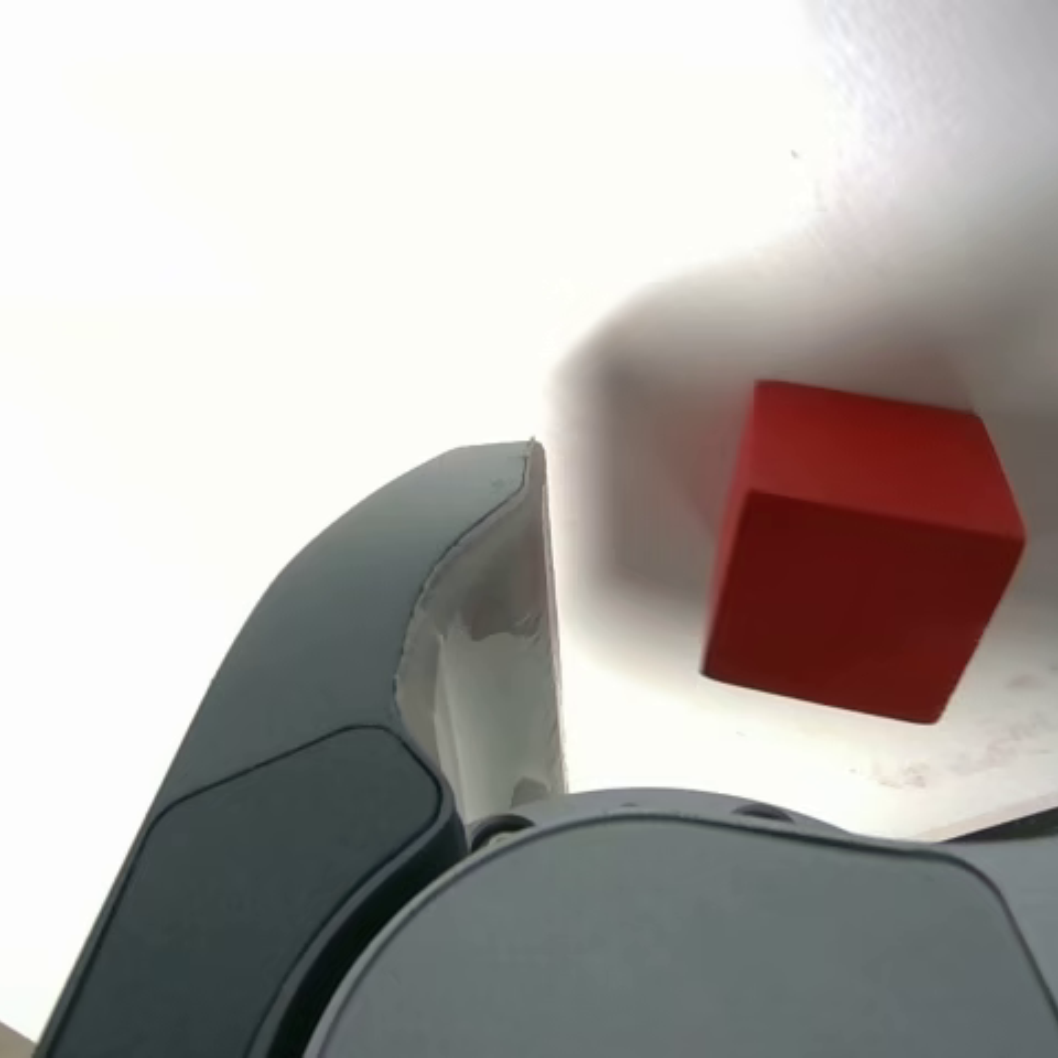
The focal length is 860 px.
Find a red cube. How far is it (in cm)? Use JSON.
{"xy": [873, 527], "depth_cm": 12.5}
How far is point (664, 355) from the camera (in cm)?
15.8
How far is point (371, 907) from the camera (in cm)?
6.3
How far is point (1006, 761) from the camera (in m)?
0.196
